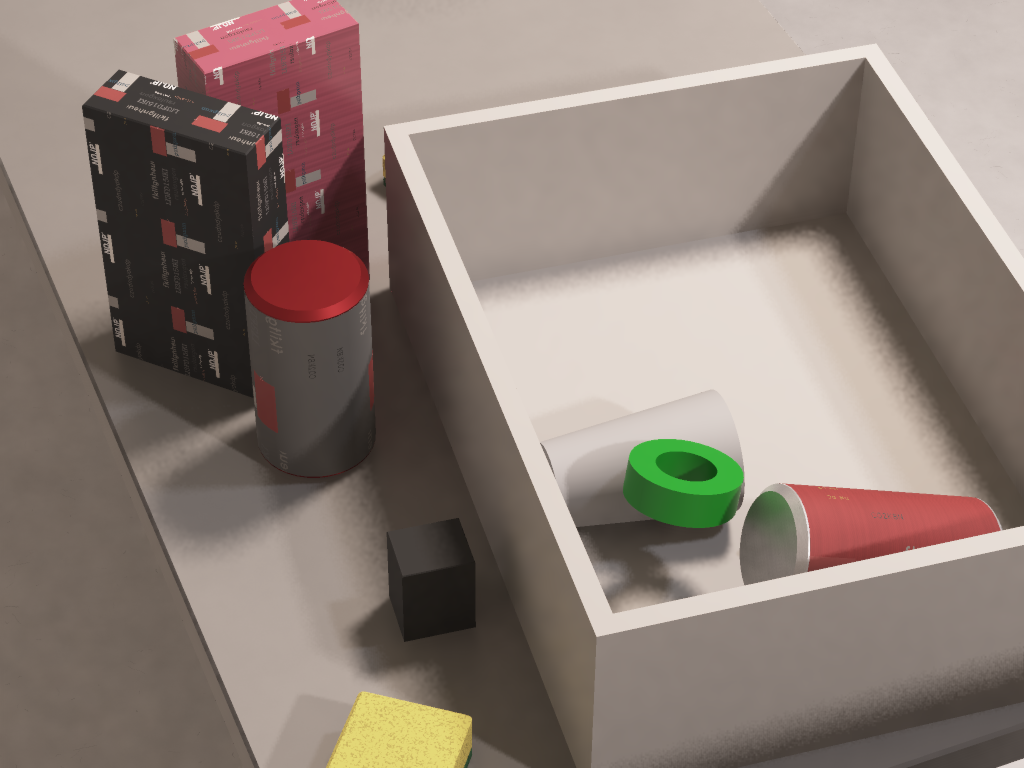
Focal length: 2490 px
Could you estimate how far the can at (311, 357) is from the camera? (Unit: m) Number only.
1.31
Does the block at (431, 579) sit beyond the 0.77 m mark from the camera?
yes
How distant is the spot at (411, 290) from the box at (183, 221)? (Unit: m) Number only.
0.14
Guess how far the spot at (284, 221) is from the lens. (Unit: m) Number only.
1.37
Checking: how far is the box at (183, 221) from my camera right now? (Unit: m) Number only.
1.35
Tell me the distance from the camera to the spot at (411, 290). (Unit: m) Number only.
1.42
